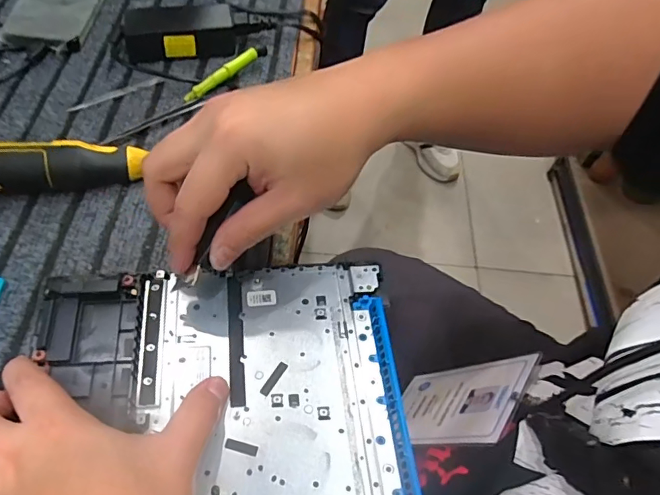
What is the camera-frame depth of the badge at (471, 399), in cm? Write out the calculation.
Edges: (402, 396), (537, 370)
True size parallel to the image plane ~ 11.5 cm
Apparent size = sqrt((537 - 402)**2 + (396 - 370)**2) = 137 px
Focal length ~ 480 px
Distance = focal length * true size / apparent size = 480 * 11.5 / 137 = 40.3 cm
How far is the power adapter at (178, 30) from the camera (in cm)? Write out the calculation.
Edges: (122, 36), (234, 29)
True size parallel to the image plane ~ 11.3 cm
Apparent size = sqrt((234 - 122)**2 + (36 - 29)**2) = 112 px
Distance = focal length * true size / apparent size = 480 * 11.3 / 112 = 48.4 cm
